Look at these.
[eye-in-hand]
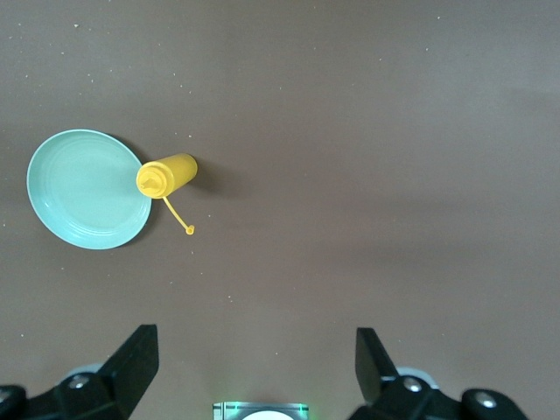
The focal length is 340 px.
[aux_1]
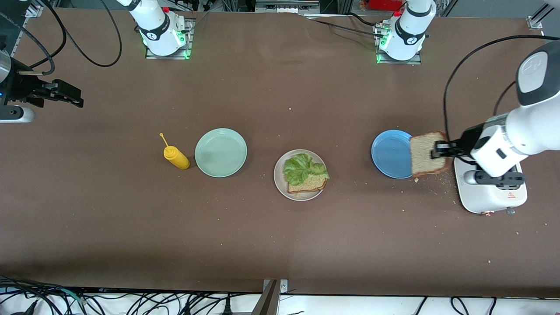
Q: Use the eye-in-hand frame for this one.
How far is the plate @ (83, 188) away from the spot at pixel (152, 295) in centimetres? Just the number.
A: 22.3
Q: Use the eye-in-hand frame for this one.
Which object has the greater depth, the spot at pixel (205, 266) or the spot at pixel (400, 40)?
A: spot at pixel (205, 266)
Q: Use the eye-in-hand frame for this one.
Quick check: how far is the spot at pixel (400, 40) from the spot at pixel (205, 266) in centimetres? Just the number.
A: 49.1
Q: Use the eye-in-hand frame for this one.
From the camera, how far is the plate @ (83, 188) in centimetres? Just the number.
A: 56.1
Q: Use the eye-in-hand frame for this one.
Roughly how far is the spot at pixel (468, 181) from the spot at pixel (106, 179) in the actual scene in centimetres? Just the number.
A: 60.7
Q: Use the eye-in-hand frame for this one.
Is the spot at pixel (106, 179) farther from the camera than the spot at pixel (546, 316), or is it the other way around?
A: spot at pixel (546, 316)
